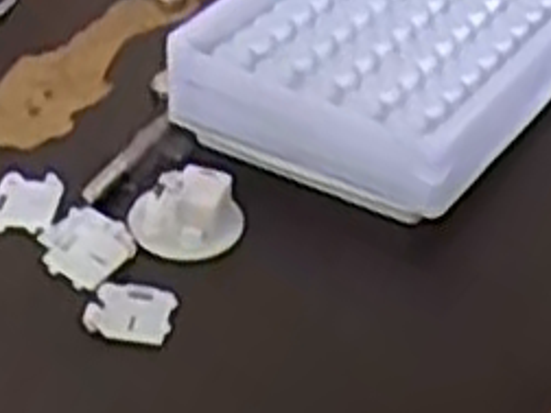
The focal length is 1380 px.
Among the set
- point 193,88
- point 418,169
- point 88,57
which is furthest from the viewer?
point 88,57

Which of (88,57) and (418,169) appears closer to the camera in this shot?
(418,169)

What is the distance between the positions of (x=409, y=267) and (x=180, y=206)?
6.9 cm

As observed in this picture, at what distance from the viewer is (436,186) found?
389 mm

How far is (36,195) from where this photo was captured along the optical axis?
41.9 cm

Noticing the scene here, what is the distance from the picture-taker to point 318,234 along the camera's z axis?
1.380ft

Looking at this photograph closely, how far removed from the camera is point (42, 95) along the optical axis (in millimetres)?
472

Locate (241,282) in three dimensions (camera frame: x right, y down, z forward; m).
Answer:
(-0.010, 0.022, 0.404)

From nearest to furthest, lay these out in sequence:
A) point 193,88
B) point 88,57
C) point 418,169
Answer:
1. point 418,169
2. point 193,88
3. point 88,57

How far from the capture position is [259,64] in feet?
1.389

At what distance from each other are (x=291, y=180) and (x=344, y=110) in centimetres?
3.7

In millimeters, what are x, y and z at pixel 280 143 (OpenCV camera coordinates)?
(2, -19, 419)

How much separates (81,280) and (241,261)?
4.6 cm

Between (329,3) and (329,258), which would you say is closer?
(329,258)

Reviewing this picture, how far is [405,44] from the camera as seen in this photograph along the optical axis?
0.438 meters

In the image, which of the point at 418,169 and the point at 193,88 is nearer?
the point at 418,169

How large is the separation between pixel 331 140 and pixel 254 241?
0.126ft

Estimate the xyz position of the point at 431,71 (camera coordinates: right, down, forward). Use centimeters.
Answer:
(4.8, -4.2, 42.3)

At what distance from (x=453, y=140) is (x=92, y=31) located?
6.26 inches

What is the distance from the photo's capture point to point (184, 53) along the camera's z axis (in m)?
0.426

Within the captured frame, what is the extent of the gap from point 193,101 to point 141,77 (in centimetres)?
4.6

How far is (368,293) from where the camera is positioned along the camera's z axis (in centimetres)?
40.1

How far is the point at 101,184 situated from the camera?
426 millimetres
